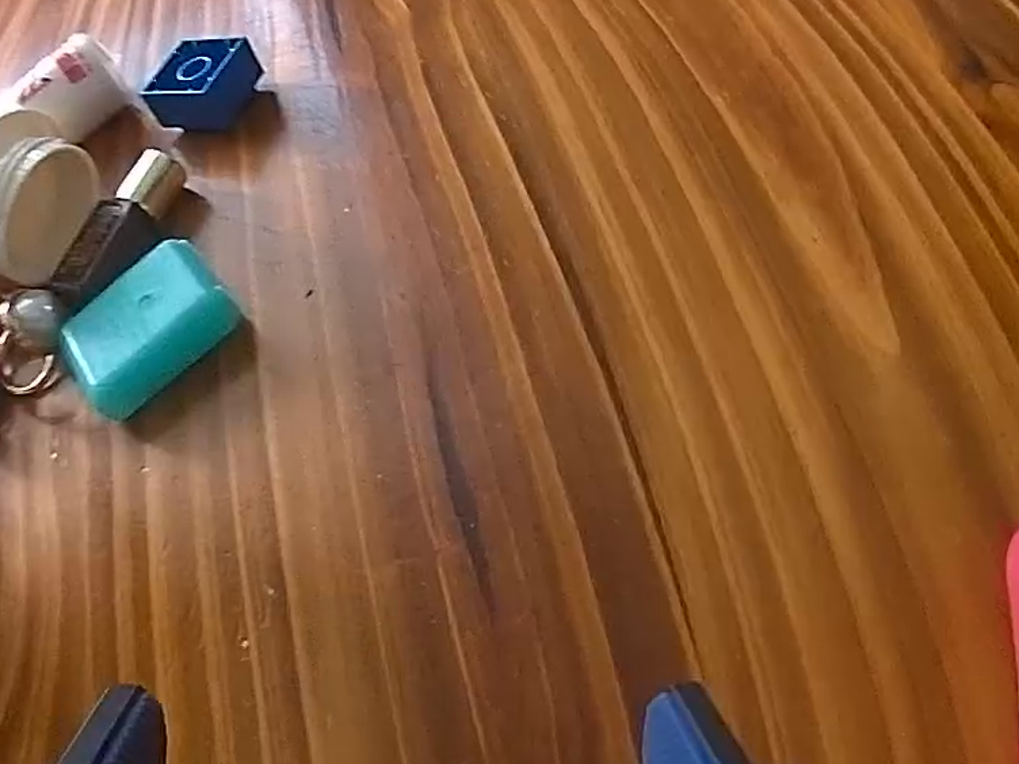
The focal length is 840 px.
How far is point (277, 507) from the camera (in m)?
0.212
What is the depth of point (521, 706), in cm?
17.6
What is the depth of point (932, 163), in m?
0.200
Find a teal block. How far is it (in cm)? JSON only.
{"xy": [165, 309], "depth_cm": 22.8}
